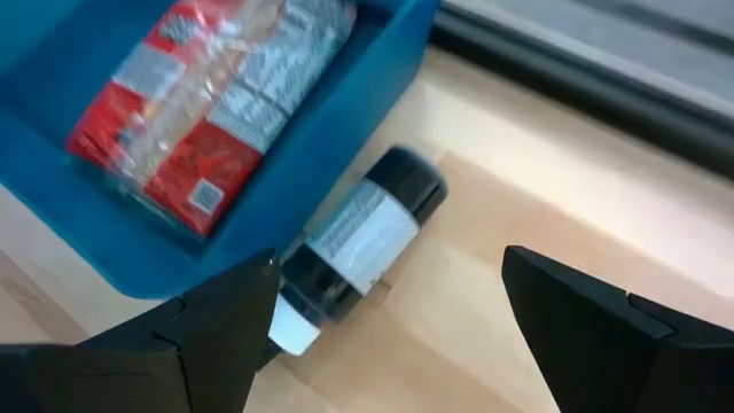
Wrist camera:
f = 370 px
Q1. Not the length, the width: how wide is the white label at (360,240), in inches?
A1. Approximately 1.5 in.

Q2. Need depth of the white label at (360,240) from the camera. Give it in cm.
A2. Approximately 15.0 cm.

